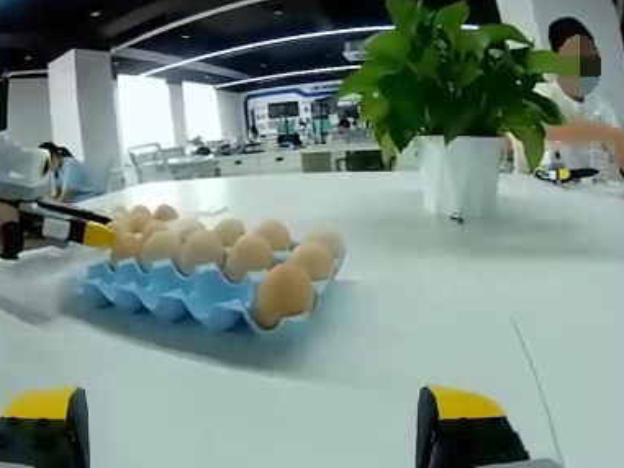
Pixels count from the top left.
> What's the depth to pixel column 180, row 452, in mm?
Around 135 millimetres
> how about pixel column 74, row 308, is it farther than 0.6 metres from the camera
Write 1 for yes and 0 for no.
0
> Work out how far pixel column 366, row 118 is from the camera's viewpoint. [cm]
Around 55.0 centimetres
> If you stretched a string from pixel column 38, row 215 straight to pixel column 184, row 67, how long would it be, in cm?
Around 564.0 centimetres
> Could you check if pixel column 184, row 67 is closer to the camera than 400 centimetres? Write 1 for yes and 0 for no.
0
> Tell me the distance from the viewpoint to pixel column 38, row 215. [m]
Around 0.294 metres
